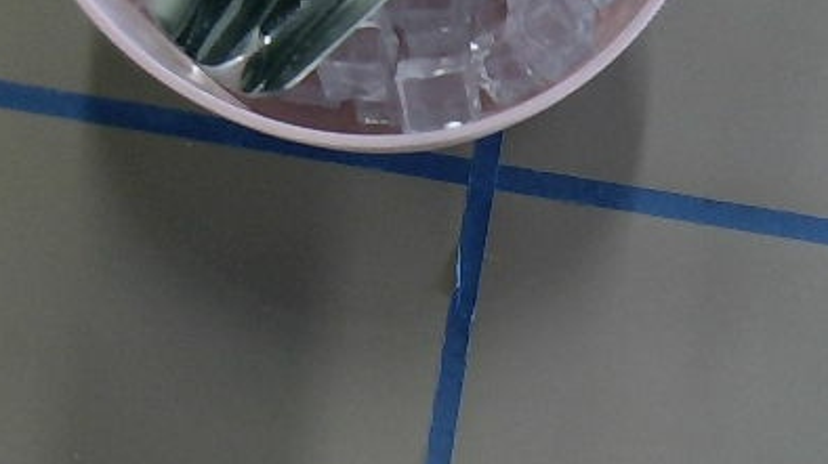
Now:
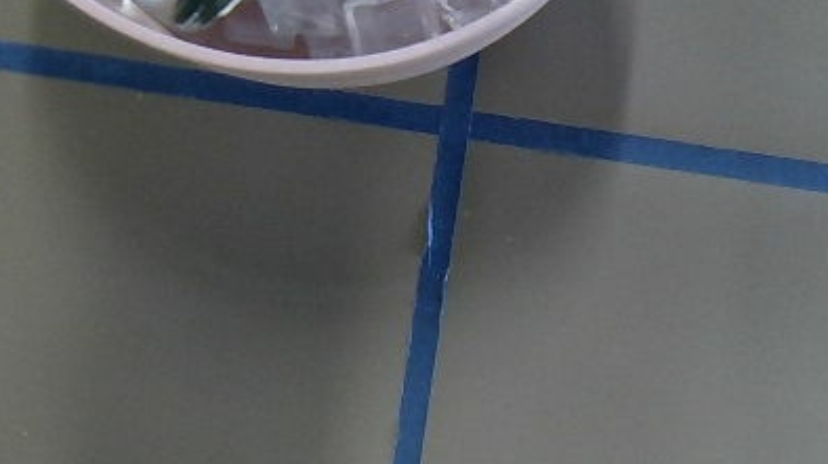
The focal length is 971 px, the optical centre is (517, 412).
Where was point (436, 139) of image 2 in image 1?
[464, 189]
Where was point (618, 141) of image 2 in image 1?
[631, 193]
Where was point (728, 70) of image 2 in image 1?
[732, 130]
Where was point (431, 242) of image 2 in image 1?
[460, 283]
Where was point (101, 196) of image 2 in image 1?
[153, 236]
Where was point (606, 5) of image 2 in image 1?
[622, 69]
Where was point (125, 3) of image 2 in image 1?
[193, 70]
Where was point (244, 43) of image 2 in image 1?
[296, 103]
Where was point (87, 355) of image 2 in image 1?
[137, 385]
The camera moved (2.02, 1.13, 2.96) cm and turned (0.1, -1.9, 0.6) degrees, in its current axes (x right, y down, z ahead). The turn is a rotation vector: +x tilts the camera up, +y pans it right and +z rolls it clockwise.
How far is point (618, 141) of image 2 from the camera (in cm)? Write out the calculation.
In image 1: (631, 193)
Lens distortion: small
Without the rotation = (631, 193) rotated by (-0.1, 1.9, -0.6) degrees = (661, 192)
Shift in y = 192 − 141 = 51 px
Pixels from centre = 192 − 412 = -220 px
Depth = (focal length × move down − pixels from centre × move ahead) ÷ shift = (971 × 1.13 − (-220) × 2.96) ÷ 51 = (1097.23 − (-651.2)) ÷ 51 = 1748.43 ÷ 51 = 34.3 cm
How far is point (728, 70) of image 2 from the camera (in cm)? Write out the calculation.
In image 1: (732, 130)
Lens distortion: small
Without the rotation = (732, 130) rotated by (-0.1, 1.9, -0.6) degrees = (763, 127)
Shift in y = 127 − 70 = 57 px
Pixels from centre = 127 − 412 = -285 px
Depth = (focal length × move down − pixels from centre × move ahead) ÷ shift = (971 × 1.13 − (-285) × 2.96) ÷ 57 = (1097.23 − (-843.6)) ÷ 57 = 1940.83 ÷ 57 = 34.0 cm
